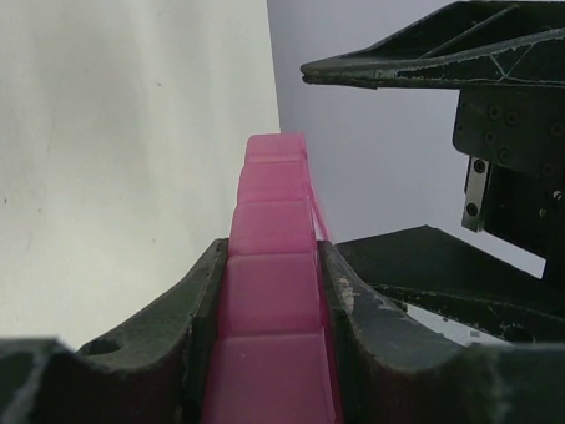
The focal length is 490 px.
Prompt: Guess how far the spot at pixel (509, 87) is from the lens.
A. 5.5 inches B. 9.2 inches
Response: A

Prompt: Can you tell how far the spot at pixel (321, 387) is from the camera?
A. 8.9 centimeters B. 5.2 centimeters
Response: A

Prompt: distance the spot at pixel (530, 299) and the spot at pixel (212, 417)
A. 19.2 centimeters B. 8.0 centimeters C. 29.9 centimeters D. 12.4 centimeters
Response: D

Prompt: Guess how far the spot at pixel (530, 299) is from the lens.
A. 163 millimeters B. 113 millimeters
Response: A

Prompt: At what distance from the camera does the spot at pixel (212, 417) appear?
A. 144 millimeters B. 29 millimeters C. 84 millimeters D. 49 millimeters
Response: C

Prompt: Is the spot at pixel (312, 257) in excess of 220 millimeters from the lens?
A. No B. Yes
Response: A

